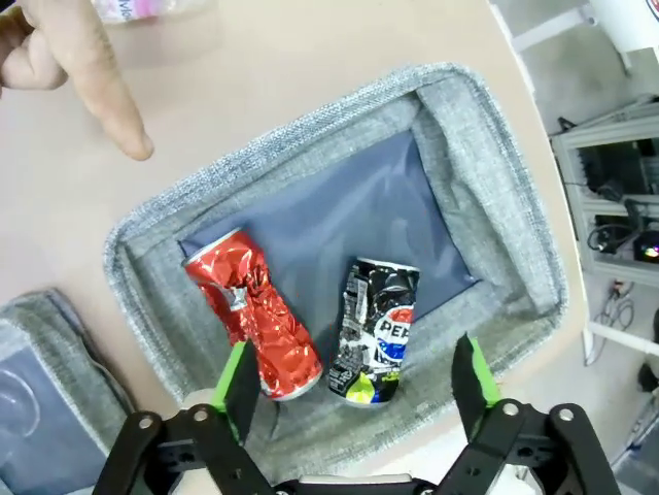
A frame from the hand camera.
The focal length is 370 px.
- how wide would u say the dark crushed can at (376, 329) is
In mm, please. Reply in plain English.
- Roughly 53 mm.
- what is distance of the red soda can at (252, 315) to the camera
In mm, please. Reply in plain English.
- Roughly 253 mm.
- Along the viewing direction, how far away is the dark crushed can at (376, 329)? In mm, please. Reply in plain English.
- That's 271 mm.
